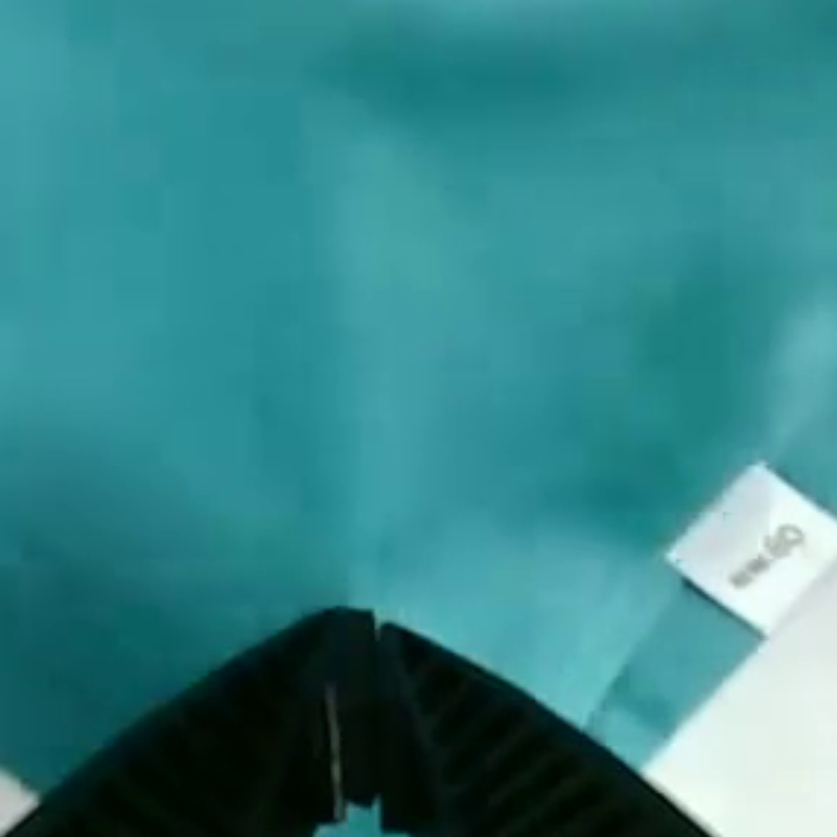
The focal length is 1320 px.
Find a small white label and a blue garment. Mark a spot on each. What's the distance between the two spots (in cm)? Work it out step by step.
Small white label: at (765, 539), depth ≈ 13.7 cm
Blue garment: at (121, 218), depth ≈ 11.7 cm
Offset across the image ≈ 6.9 cm
Depth offset = 13.7 − 11.7 = 2.0 cm
Straight-line distance = √(offset across the image² + depth offset²) = √(6.9² + 2.0²) = 7.2 cm
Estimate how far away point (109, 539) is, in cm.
13.1
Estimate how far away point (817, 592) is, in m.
0.144
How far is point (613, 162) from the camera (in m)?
0.118
